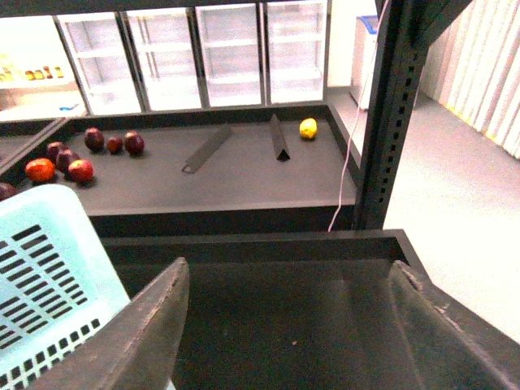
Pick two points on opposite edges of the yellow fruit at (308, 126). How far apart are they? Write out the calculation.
Real size: about 8.8 cm
Edges: (308, 118), (308, 140)
Apparent size = 140 - 118 = 22 px
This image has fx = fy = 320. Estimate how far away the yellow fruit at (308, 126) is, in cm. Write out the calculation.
Depth = focal length * real size / apparent size = 320 * 8.8 / 22 = 128.0 cm
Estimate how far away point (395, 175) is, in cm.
65.9
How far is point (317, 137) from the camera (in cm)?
125.9
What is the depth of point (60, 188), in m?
0.321
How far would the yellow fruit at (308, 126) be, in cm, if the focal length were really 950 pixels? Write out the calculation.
Depth = focal length * real size / apparent size = 950 * 8.8 / 22 = 380.0 cm
